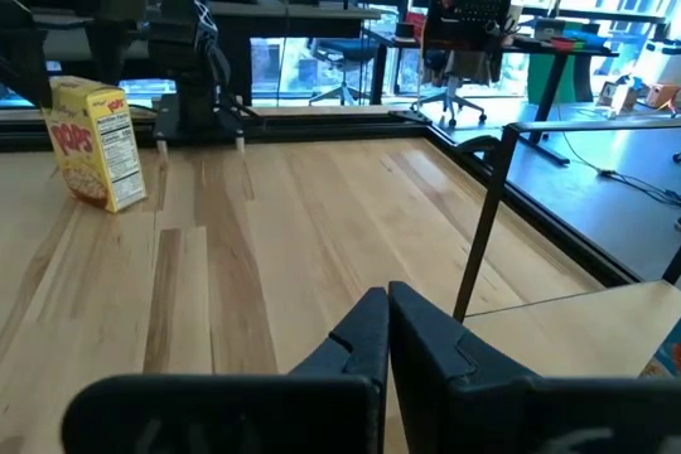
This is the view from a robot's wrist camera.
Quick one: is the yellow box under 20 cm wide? Yes
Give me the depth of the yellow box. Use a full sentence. From where the picture was taken, the yellow box is about 38.0 cm away.
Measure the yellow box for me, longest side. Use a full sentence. The real-world length of the yellow box comes to approximately 13.3 cm.
